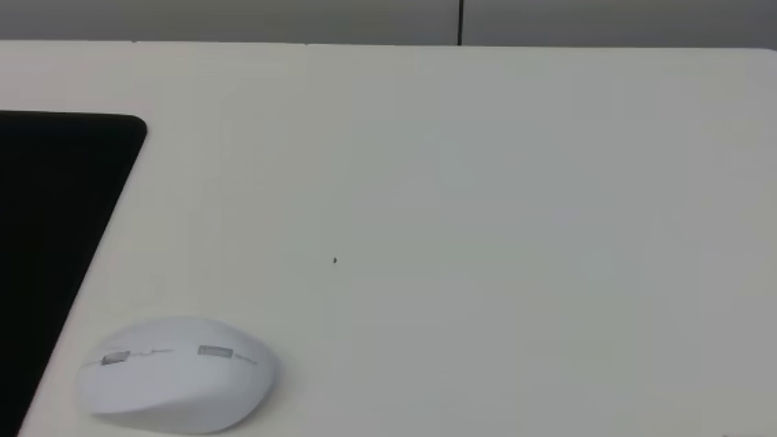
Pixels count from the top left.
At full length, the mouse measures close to 90 millimeters.
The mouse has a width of 56 millimeters.
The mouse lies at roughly 384 millimeters from the camera.
